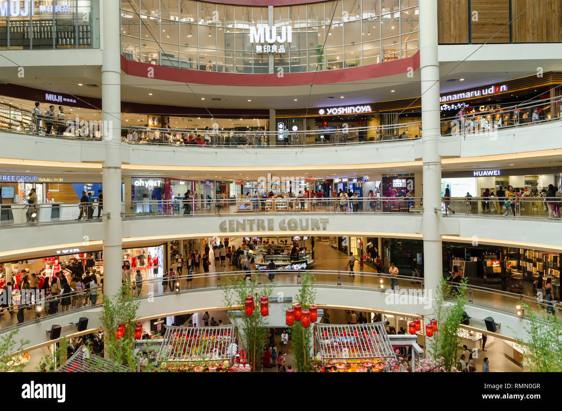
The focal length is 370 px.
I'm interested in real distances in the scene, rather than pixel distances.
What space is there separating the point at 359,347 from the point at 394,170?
12.1 meters

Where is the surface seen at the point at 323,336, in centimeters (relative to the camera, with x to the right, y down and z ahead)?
(173, 536, 1519)

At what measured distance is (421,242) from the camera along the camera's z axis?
902 inches

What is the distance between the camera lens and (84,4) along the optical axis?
18.2 metres

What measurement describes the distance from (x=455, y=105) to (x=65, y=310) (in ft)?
79.4

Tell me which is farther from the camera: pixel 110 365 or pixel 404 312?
pixel 404 312

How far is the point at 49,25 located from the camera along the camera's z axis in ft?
59.1

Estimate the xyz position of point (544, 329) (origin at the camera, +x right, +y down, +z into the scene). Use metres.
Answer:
(9.44, 4.42, 13.23)

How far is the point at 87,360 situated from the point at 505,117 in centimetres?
1811

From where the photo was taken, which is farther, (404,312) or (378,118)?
(378,118)

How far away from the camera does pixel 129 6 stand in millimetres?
20906

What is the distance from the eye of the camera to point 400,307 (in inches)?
723

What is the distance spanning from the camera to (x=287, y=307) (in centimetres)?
1859

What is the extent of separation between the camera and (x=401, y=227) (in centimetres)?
1898

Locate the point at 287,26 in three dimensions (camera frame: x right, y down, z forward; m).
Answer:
(0.43, -11.43, 23.62)

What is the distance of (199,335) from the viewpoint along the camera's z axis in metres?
15.4

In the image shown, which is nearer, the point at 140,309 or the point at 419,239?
the point at 140,309

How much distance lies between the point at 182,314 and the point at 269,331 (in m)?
5.88

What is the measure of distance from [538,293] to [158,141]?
62.7 feet

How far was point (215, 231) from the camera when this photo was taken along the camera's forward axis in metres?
20.2

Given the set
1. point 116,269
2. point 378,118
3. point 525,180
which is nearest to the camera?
point 116,269

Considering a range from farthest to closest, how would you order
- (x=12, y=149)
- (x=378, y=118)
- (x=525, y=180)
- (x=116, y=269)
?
(x=378, y=118) > (x=525, y=180) > (x=116, y=269) > (x=12, y=149)
